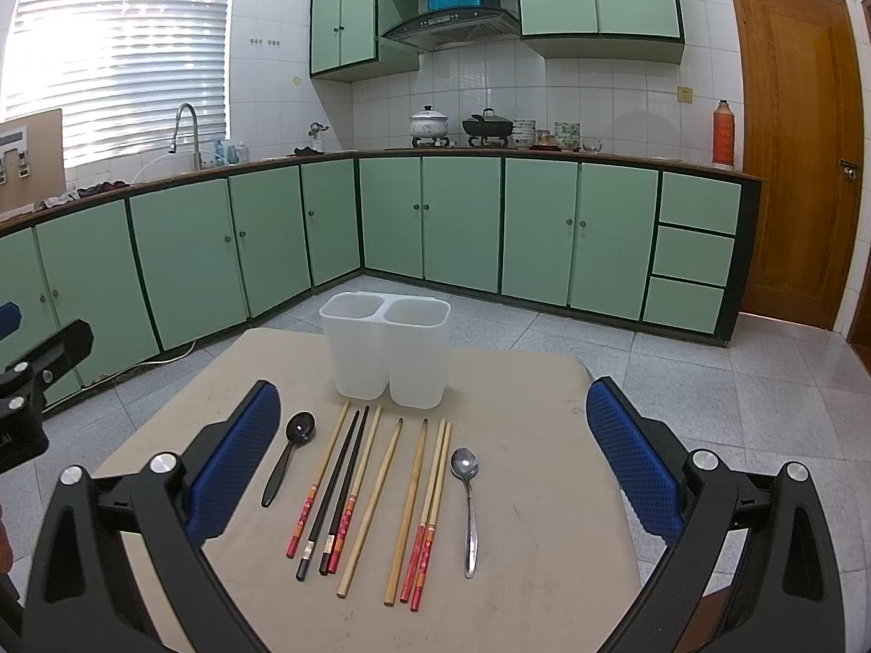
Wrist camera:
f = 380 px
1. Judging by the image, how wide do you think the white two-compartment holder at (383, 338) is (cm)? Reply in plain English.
It's about 13.7 centimetres across.
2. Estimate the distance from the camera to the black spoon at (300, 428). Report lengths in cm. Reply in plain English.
Roughly 38.8 centimetres from the viewpoint.
